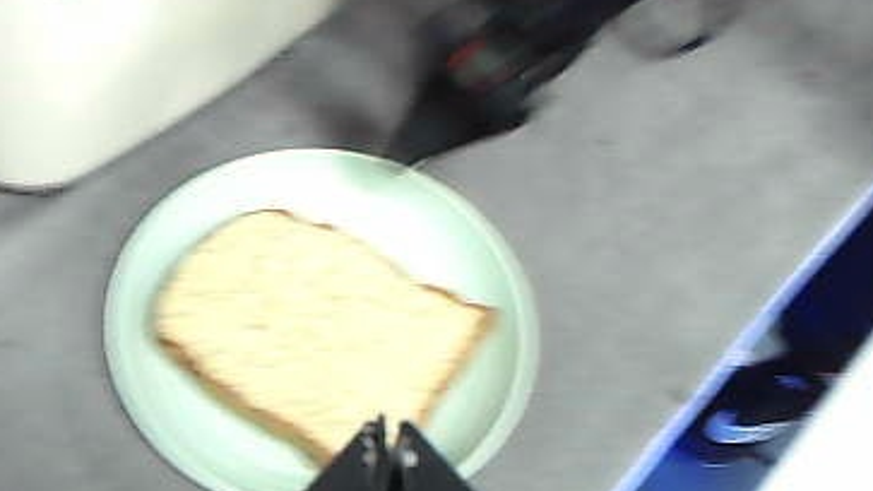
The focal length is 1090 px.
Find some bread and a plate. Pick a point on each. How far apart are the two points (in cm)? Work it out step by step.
Bread: pixel (282, 309), depth: about 53.6 cm
Plate: pixel (405, 213), depth: about 58.2 cm
Gap across the image: about 7.8 cm
Depth gap = 58.2 - 53.6 = 4.6 cm
Straight-line distance = sqrt(gap across the image^2 + depth gap^2) = sqrt(7.8^2 + 4.6^2) = 9.1 cm
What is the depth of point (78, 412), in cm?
50.8
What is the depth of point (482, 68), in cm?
49.3
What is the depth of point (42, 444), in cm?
49.7
